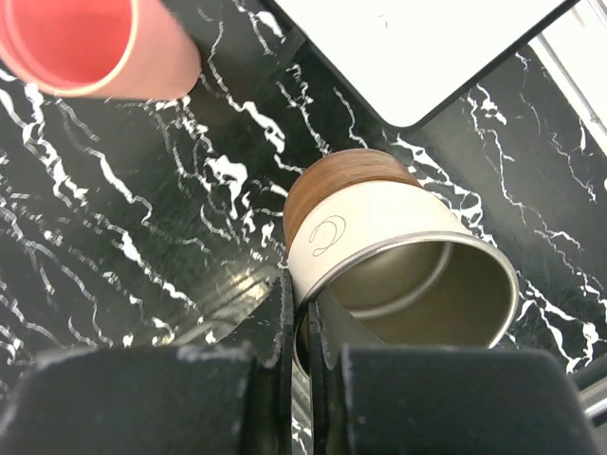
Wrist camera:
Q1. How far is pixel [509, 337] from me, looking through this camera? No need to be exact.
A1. About 35 cm

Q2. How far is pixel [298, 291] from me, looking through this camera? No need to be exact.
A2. About 12 cm

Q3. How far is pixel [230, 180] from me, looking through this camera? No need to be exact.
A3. About 34 cm

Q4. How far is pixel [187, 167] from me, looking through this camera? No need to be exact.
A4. About 34 cm

